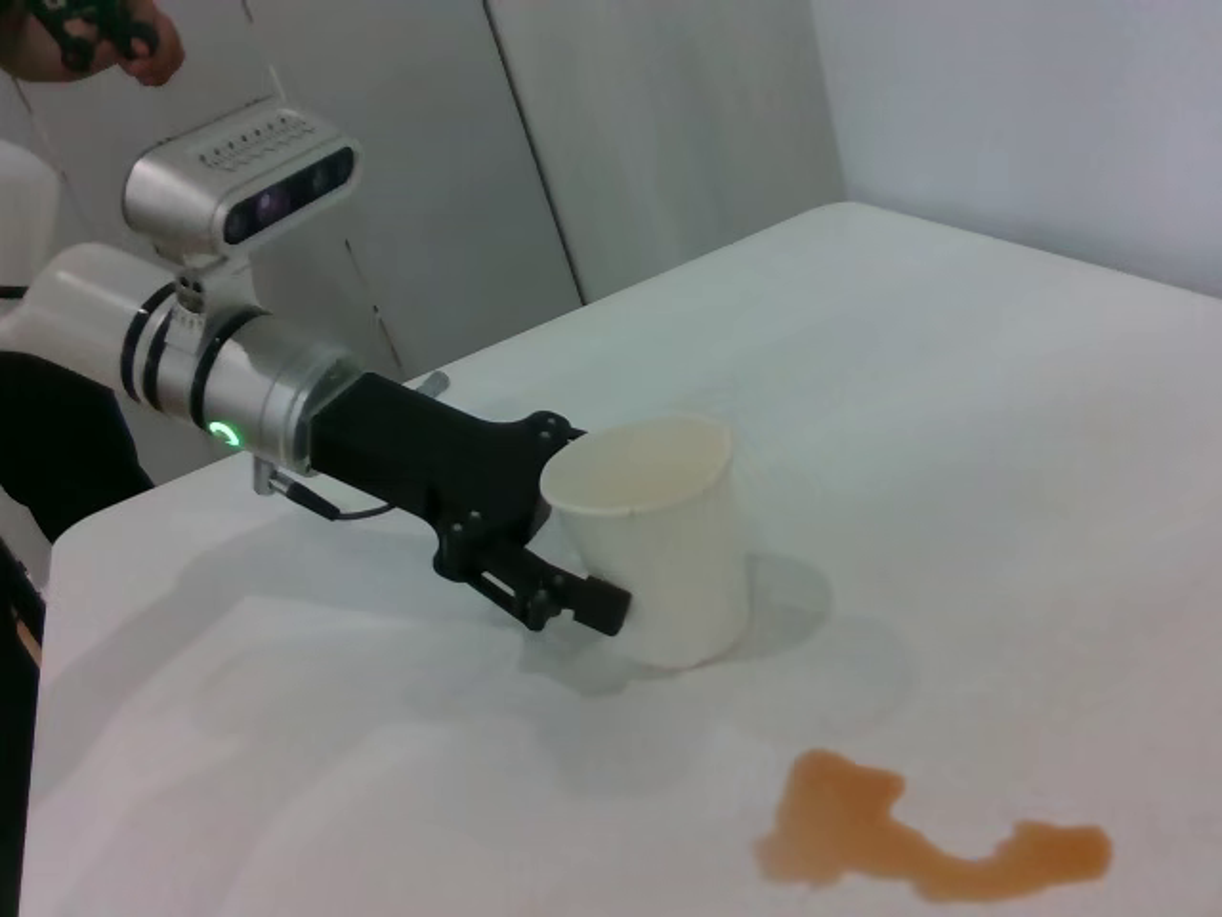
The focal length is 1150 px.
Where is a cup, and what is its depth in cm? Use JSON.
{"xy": [652, 505], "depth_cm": 40.9}
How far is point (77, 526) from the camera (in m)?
0.728
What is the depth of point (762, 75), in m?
0.990
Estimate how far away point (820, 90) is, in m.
0.876
